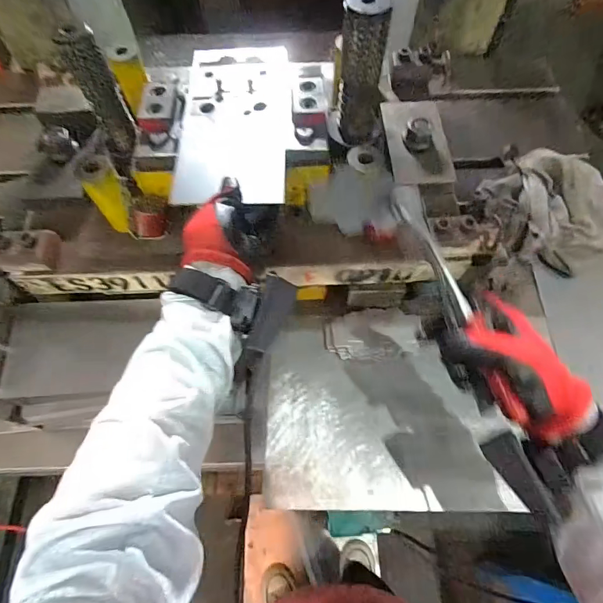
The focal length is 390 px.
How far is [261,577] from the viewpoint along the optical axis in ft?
3.714

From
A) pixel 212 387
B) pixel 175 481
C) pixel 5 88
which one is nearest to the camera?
pixel 175 481

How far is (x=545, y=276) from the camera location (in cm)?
61.6

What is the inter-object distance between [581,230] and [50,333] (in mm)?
799

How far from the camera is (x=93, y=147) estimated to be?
0.543 meters

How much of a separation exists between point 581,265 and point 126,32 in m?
1.180

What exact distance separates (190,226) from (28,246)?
0.767 feet

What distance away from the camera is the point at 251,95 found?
0.494 m

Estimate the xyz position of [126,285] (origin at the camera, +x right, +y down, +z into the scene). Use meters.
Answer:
(-0.230, -0.021, 0.520)

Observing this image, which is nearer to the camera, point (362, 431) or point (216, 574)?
point (362, 431)

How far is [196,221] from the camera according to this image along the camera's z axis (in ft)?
1.219

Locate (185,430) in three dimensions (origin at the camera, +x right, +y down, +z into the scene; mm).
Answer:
(-81, 90, 275)

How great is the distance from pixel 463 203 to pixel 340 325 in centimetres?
33.7

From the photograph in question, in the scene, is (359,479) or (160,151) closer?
(160,151)

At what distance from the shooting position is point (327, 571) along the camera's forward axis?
1131 millimetres

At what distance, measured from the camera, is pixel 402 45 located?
0.866m

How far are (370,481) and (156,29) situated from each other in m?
2.065

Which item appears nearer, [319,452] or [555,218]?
[319,452]

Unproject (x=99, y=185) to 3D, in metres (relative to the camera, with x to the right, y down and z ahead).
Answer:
(-0.227, -0.131, 0.444)

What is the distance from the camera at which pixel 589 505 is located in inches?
11.30

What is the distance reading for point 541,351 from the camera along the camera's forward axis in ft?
1.073

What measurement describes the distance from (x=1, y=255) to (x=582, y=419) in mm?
608

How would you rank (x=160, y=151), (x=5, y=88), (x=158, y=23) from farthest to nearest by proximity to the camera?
(x=158, y=23)
(x=5, y=88)
(x=160, y=151)
